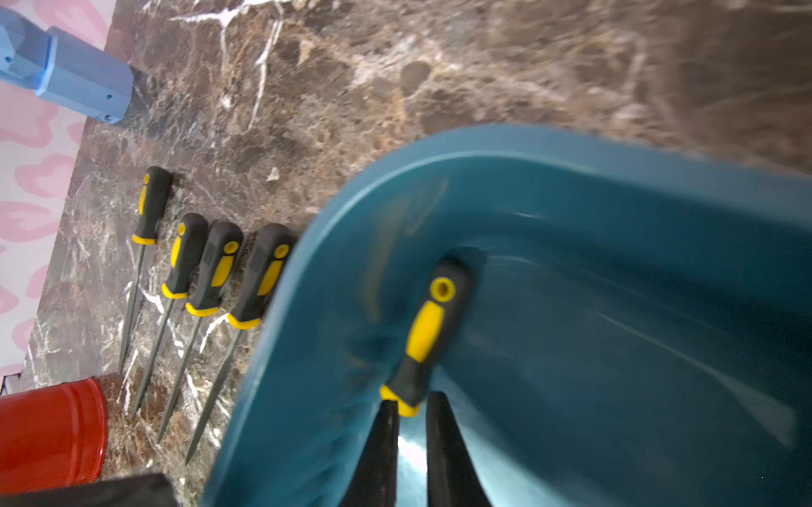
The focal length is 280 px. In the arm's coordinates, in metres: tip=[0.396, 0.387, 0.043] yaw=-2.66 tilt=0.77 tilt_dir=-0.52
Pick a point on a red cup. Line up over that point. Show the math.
Red cup: at (72, 405)
Spot straight below the gripper: (443, 397)
Gap right in the image ≈ -0.335 m
Gap up in the image ≈ -0.051 m
Image right, in the arm's axes = (cos(yaw), sin(yaw)) = (cos(-2.66), sin(-2.66)) = (-0.886, -0.463)
Image up, in the arm's axes = (-sin(yaw), cos(yaw)) = (0.463, -0.886)
Move = gap right × image right + gap up × image up = -0.335 × (-0.886, -0.463) + (-0.051) × (0.463, -0.886) = (0.273, 0.200) m
New position = tip + move = (0.396, 0.387) + (0.273, 0.200) = (0.669, 0.587) m
Distance to move = √(0.273² + 0.200²) = 0.338 m
Already lined up (within 0.02 m)? 0.338 ≥ 0.02, so no
